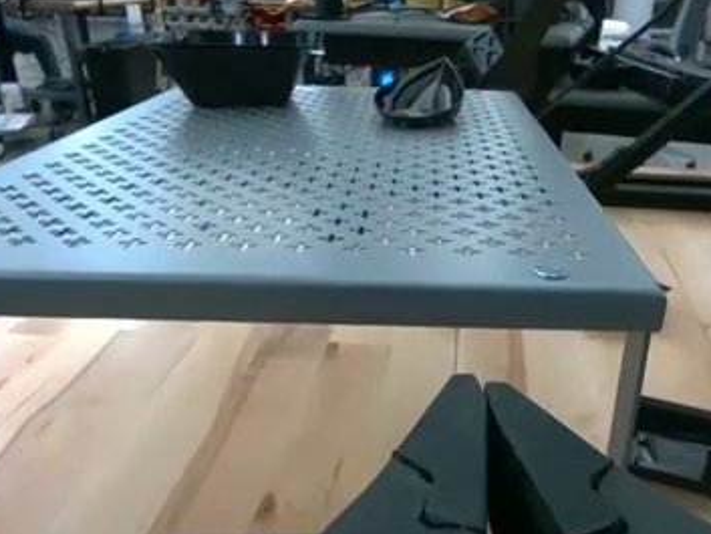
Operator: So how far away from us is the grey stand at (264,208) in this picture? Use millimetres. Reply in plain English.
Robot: The depth of the grey stand at (264,208) is 217 mm.
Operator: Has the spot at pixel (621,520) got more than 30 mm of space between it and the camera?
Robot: yes
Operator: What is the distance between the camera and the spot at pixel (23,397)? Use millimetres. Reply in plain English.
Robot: The spot at pixel (23,397) is at a depth of 386 mm.
